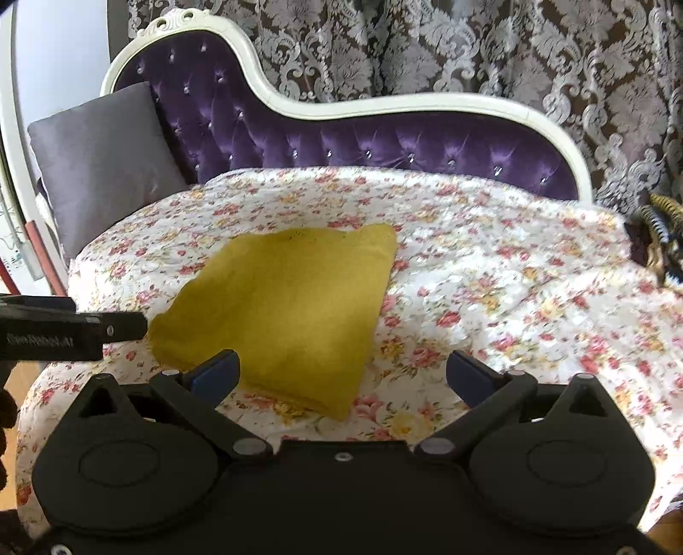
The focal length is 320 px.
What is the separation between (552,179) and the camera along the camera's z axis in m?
0.530

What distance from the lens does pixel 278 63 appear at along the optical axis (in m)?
0.665

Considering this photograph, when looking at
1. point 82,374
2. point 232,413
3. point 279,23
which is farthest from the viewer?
point 279,23

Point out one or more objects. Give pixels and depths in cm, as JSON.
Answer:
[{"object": "purple tufted chaise", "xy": [342, 141], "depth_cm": 68.7}, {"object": "quilt", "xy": [512, 278], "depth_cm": 35.4}, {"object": "grey cushion", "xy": [103, 162], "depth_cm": 53.6}]

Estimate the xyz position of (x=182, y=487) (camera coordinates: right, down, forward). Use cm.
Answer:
(-2.8, 3.5, 4.1)

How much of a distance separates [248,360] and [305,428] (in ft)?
0.254

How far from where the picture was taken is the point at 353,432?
7.97 inches

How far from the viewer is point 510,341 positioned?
278 mm

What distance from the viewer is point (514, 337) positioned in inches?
11.11

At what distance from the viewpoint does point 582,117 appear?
0.474m

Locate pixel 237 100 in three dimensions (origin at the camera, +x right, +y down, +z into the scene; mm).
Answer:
(-285, -484, 723)

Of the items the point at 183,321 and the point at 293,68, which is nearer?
the point at 183,321

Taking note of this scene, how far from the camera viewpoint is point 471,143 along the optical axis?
0.568m

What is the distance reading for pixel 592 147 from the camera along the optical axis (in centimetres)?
49.4

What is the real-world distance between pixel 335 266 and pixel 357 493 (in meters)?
0.297

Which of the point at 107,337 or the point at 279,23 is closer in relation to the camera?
the point at 107,337

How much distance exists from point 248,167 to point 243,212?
304 mm

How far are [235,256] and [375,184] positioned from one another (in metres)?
0.363
